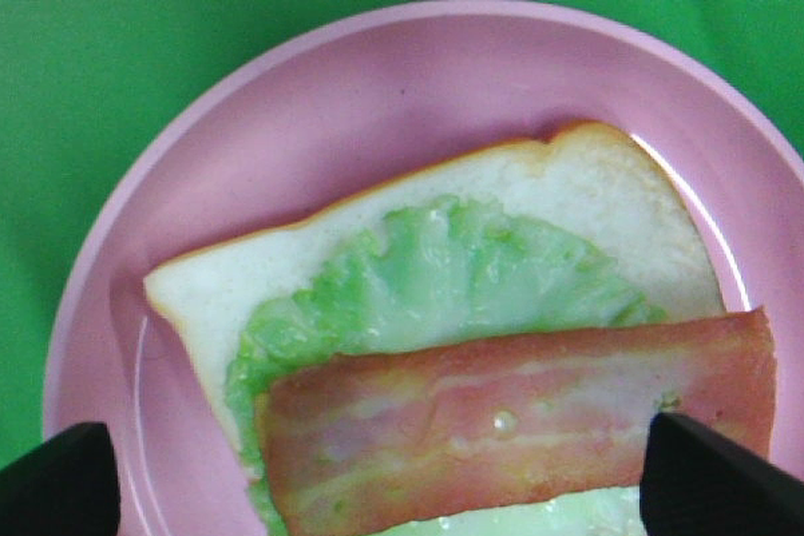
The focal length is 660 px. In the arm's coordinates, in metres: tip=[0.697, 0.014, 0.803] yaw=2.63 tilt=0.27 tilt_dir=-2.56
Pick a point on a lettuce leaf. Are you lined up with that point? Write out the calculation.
Lettuce leaf: at (450, 270)
Going straight down, the gripper lands at: (356, 403)
Gap right in the image: about 0.024 m
Gap up in the image: about 0.032 m
Image right, in the arm's axes = (cos(yaw), sin(yaw)) = (cos(2.63), sin(2.63)) = (-0.872, 0.490)
Image up, in the arm's axes = (-sin(yaw), cos(yaw)) = (-0.490, -0.872)
Move = gap right * image right + gap up * image up = 0.024 * (-0.872, 0.490) + 0.032 * (-0.490, -0.872) = (-0.037, -0.016) m
New position = tip + move = (0.697, 0.014) + (-0.037, -0.016) = (0.660, -0.002) m
Length of the move = sqrt((-0.037)^2 + (-0.016)^2) = 0.040 m
Lined up (within 0.02 m)? 0.040 >= 0.02, so no
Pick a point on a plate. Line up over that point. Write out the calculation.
Plate: at (392, 90)
Going straight down, the gripper lands at: (356, 403)
Gap right in the image: about 0.010 m
Gap up in the image: about 0.077 m
Image right, in the arm's axes = (cos(yaw), sin(yaw)) = (cos(2.63), sin(2.63)) = (-0.872, 0.490)
Image up, in the arm's axes = (-sin(yaw), cos(yaw)) = (-0.490, -0.872)
Move = gap right * image right + gap up * image up = 0.010 * (-0.872, 0.490) + 0.077 * (-0.490, -0.872) = (-0.046, -0.062) m
New position = tip + move = (0.697, 0.014) + (-0.046, -0.062) = (0.651, -0.048) m
Length of the move = sqrt((-0.046)^2 + (-0.062)^2) = 0.077 m
Lined up before the move (within 0.02 m)? 0.077 >= 0.02, so no
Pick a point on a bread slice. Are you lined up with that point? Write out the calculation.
Bread slice: at (589, 181)
Going straight down, the gripper lands at: (356, 403)
Gap right in the image: about 0.059 m
Gap up in the image: about 0.055 m
Image right, in the arm's axes = (cos(yaw), sin(yaw)) = (cos(2.63), sin(2.63)) = (-0.872, 0.490)
Image up, in the arm's axes = (-sin(yaw), cos(yaw)) = (-0.490, -0.872)
Move = gap right * image right + gap up * image up = 0.059 * (-0.872, 0.490) + 0.055 * (-0.490, -0.872) = (-0.078, -0.019) m
New position = tip + move = (0.697, 0.014) + (-0.078, -0.019) = (0.619, -0.005) m
Length of the move = sqrt((-0.078)^2 + (-0.019)^2) = 0.080 m
Lined up (within 0.02 m)? 0.080 >= 0.02, so no
